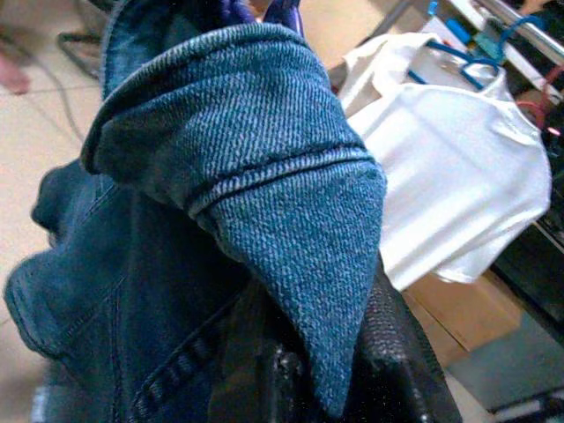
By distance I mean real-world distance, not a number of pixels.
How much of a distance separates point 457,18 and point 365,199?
80.0 centimetres

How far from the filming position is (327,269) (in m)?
0.059

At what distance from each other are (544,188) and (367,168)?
2.146ft

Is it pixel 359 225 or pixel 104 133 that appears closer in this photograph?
pixel 359 225

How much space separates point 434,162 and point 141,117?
0.574 metres

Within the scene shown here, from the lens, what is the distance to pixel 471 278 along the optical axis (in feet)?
2.178

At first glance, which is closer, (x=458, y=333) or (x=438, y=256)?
(x=438, y=256)

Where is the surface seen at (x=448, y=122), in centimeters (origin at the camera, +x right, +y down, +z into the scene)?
(25.8, -13.2, 54.3)

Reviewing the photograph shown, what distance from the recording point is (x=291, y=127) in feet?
0.221

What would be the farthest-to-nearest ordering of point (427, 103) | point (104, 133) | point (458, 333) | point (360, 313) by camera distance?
1. point (458, 333)
2. point (427, 103)
3. point (104, 133)
4. point (360, 313)

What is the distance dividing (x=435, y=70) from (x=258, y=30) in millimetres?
597

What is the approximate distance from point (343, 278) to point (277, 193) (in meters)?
0.018

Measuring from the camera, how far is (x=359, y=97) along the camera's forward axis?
1.911ft

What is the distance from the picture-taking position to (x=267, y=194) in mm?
62

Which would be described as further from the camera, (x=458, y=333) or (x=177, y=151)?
(x=458, y=333)

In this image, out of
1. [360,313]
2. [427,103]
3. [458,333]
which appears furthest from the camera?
[458,333]

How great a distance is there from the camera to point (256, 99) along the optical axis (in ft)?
0.224

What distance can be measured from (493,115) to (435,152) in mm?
95

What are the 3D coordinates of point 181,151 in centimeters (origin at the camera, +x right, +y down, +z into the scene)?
(-2.1, -1.2, 7.2)

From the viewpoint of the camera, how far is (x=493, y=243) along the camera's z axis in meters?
0.630

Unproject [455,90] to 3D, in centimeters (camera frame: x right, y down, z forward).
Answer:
(25.6, -17.5, 52.0)

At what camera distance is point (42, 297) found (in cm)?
27.3

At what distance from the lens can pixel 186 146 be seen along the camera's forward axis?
71 millimetres
